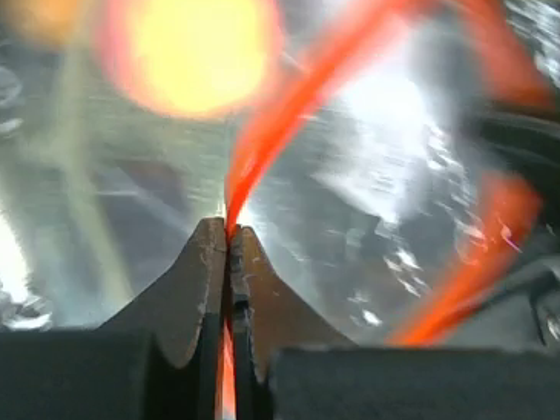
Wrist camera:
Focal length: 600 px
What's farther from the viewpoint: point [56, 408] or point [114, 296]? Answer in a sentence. Point [114, 296] sits farther back.
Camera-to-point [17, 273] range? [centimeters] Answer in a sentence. I'd estimate 40.6cm.
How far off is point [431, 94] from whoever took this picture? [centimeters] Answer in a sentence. The camera is 47.2cm from point [431, 94].
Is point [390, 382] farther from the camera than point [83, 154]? no
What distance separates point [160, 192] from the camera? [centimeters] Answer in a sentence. It's 42.4cm away.
